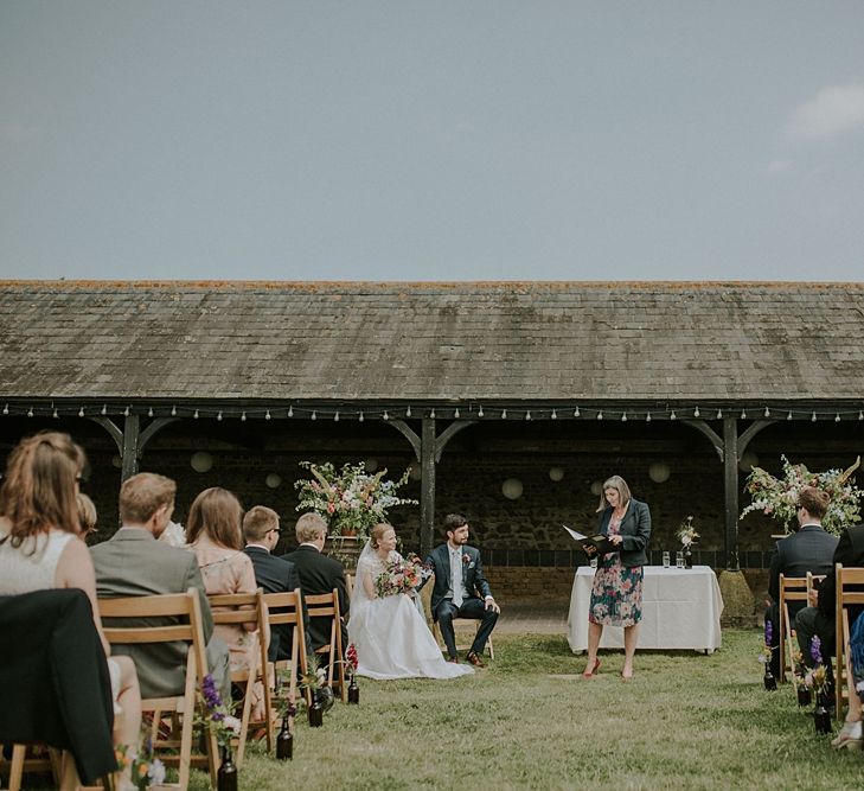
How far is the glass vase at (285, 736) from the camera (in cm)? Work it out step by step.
Opposite edges: (285, 716), (285, 761)
True size ≈ 20.5 cm
Size in the image = 761 - 716 = 45 px
Focal length ≈ 920 px
Depth = focal length · true size / size in the image = 920 · 20.5 / 45 = 419.1 cm
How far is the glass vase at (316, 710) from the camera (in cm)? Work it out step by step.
Opposite edges: (316, 690), (314, 727)
True size ≈ 20.3 cm
Size in the image = √((316 - 314)² + (727 - 690)²) = 37 px
Depth = focal length · true size / size in the image = 920 · 20.3 / 37 = 504.8 cm
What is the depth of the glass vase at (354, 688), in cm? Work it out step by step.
Opposite edges: (352, 675), (352, 704)
True size ≈ 18.6 cm
Size in the image = 704 - 675 = 29 px
Depth = focal length · true size / size in the image = 920 · 18.6 / 29 = 590.1 cm
